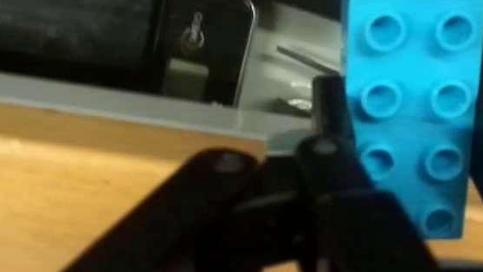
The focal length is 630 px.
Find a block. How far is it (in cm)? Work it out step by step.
Location: (413, 24)
Opposite edges: (349, 105), (473, 113)
Size in the image = √((473 − 349)² + (113 − 105)²) = 124 px
True size ≈ 3.0 cm
Depth = focal length × true size ÷ size in the image = 630 × 3.0 ÷ 124 = 15.2 cm
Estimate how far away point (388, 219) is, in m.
0.096
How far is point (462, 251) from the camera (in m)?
0.219
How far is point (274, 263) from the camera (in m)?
0.123
